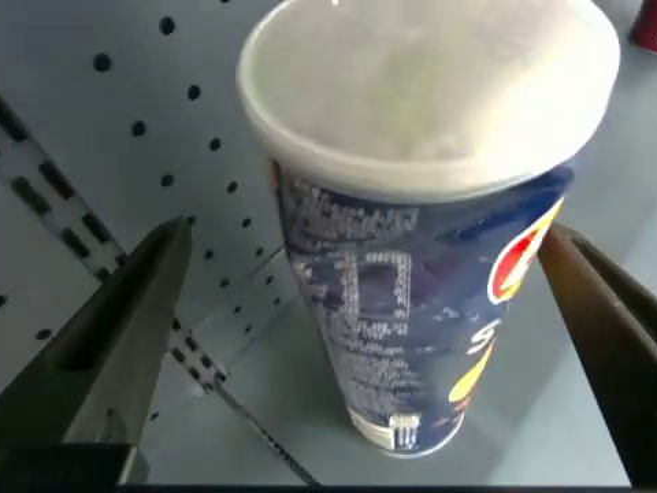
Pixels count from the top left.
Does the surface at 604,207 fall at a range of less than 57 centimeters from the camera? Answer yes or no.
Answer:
yes
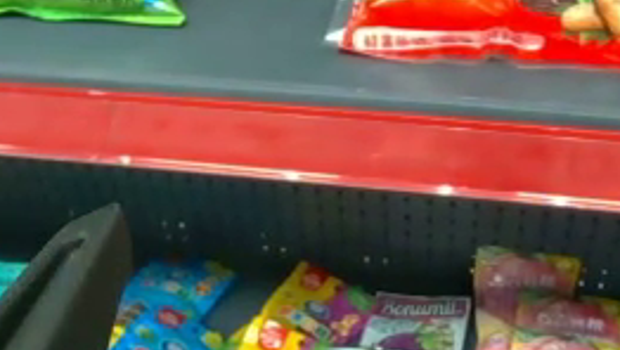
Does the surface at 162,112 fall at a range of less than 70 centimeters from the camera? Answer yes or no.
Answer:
yes
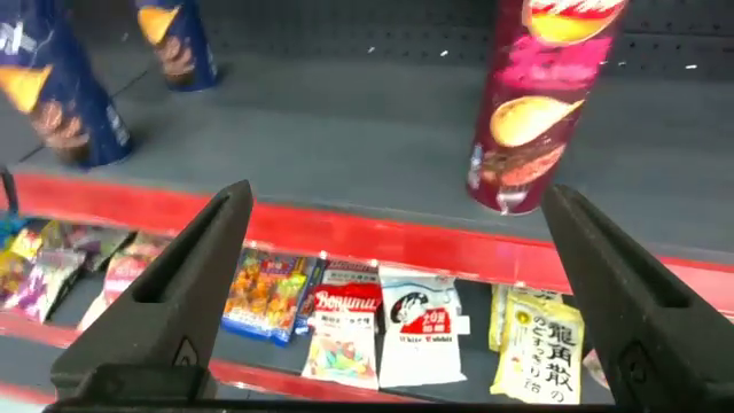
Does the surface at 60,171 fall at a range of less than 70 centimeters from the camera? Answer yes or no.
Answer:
yes
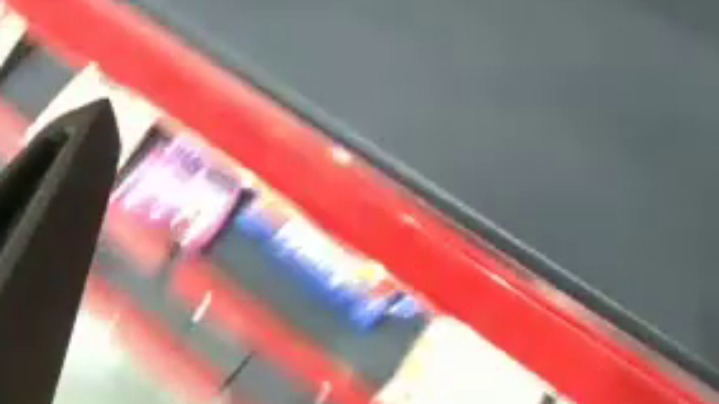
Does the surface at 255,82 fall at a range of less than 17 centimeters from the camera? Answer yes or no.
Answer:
no
